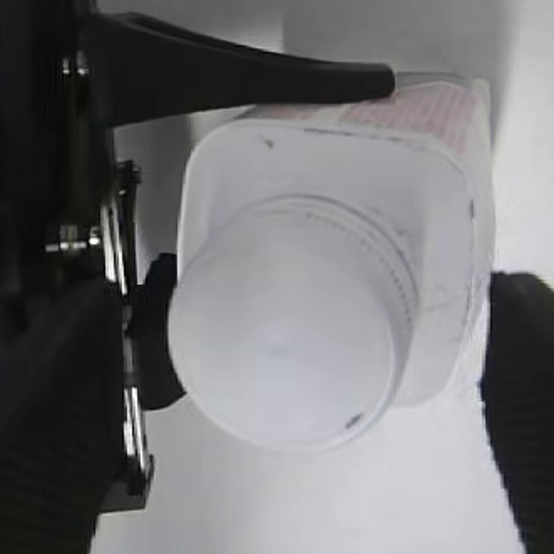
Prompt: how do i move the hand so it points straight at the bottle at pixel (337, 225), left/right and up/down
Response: right by 0.6cm, then up by 0.7cm

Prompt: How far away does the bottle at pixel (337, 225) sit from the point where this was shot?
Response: 13.8cm

